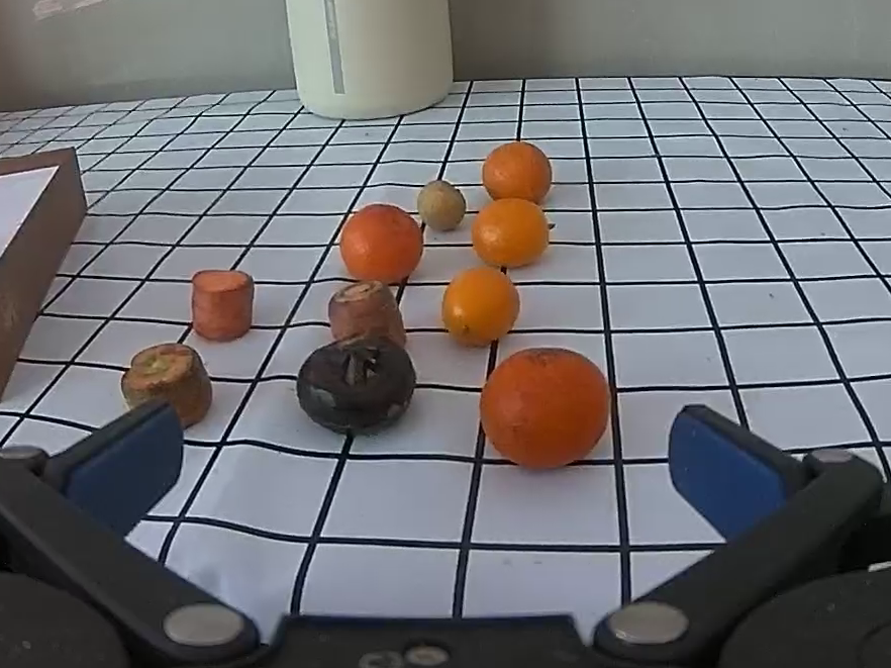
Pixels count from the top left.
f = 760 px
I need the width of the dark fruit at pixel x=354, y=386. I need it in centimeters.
around 4.2 cm
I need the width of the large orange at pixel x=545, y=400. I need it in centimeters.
around 4.2 cm
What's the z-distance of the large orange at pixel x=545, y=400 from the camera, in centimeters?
around 23.1 cm
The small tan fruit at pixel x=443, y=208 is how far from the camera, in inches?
around 15.8 in
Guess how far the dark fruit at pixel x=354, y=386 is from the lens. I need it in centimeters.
around 25.7 cm
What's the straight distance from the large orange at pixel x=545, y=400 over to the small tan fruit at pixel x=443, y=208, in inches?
around 7.2 in
